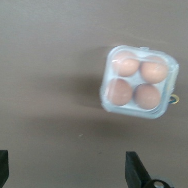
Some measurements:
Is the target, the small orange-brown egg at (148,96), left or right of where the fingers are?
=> Confirmed: right.
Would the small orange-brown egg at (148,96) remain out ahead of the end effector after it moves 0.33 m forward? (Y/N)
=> N
